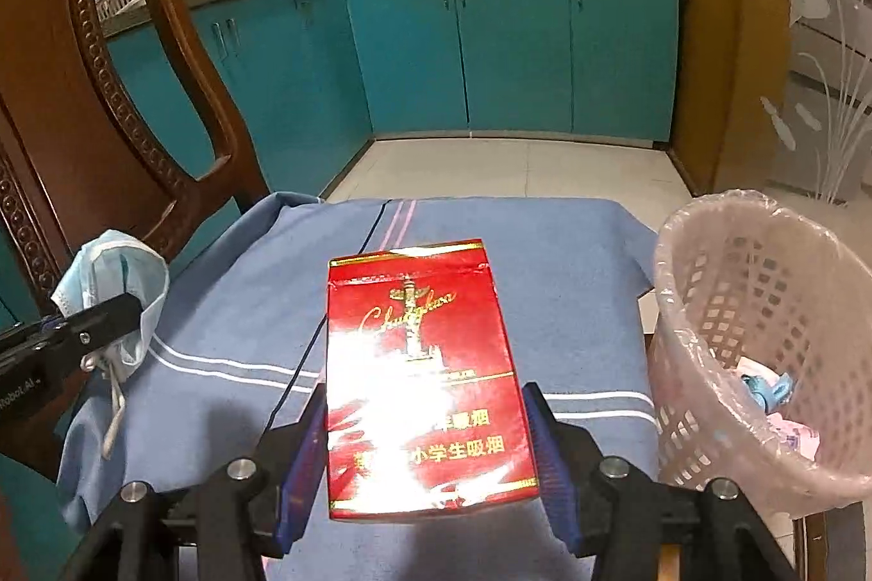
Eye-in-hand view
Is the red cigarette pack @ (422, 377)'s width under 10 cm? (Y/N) Y
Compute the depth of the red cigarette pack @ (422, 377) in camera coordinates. 0.106 m
